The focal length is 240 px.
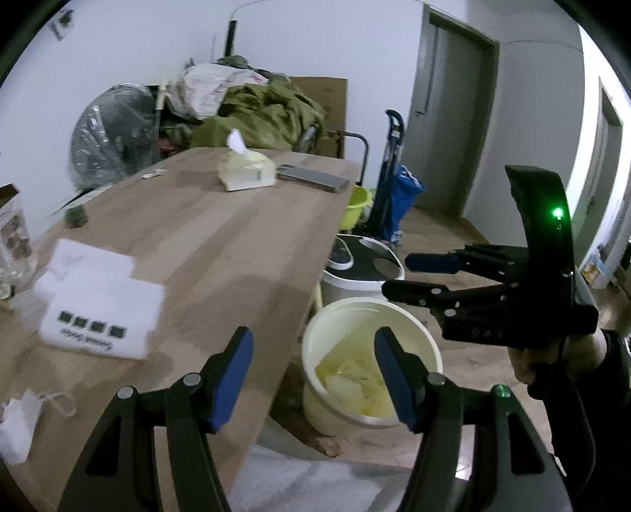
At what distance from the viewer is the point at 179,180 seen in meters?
0.461

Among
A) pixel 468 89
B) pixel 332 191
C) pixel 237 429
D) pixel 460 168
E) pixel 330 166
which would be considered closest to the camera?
pixel 237 429

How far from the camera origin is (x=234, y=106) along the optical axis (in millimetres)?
792

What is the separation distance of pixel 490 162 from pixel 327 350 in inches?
103.35

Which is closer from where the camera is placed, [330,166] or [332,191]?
[332,191]

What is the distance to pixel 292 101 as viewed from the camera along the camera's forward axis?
77.6cm

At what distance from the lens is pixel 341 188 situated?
1.529 ft

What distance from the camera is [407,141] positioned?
2.045 meters

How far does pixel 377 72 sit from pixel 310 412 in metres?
2.245

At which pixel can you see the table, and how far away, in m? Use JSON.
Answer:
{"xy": [244, 252], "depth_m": 0.279}

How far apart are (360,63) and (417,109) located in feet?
2.513

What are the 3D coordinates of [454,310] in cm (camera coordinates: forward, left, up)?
(13.1, -8.9, -2.6)

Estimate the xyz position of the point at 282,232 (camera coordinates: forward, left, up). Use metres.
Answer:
(0.320, 0.039, 0.048)

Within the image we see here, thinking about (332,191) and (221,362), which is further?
(332,191)

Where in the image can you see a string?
(71, 399)

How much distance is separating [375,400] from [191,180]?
60.8cm

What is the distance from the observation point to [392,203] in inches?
50.80

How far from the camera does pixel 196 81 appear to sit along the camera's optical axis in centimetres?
67.2

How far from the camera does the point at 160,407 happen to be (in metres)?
0.061
